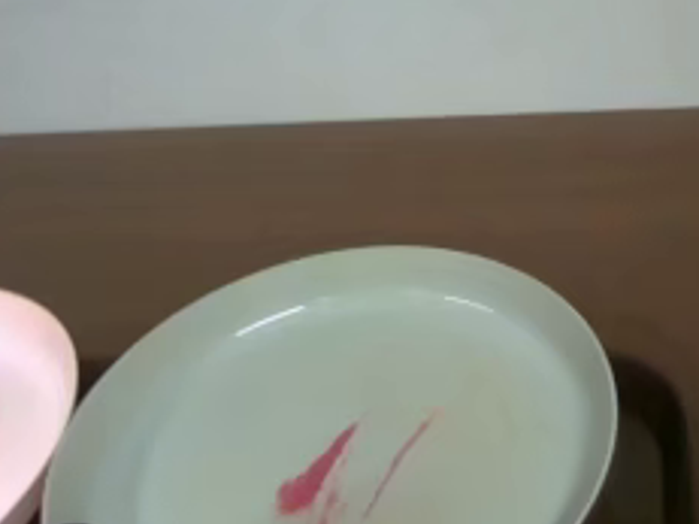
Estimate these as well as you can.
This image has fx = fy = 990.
**Question:** How much distance separates the camera from the point at <62, 425>? [centimeters]
**Answer:** ~37.4 cm

**Question:** Can you measure the point at <62, 425> to the point at <567, 334>? [centimeters]
**Answer:** ~18.0 cm

**Question:** How far into the scene is the point at <95, 216>, counting from the camera? [centimeters]
**Answer:** ~59.7 cm

**Question:** what depth is the point at <40, 413> at
[centimeters]
**Answer:** ~39.8 cm

**Question:** Could you estimate how far the point at <639, 83> is from the camera? [centimeters]
**Answer:** ~59.8 cm

**Question:** Please tell me the depth of the point at <567, 334> as seen from the camera. [centimeters]
**Answer:** ~35.9 cm

**Question:** How far away from the viewer does the point at <59, 7> sit? [centimeters]
**Answer:** ~66.5 cm

**Question:** Depth to the point at <122, 19>, please. [centimeters]
**Answer:** ~65.9 cm

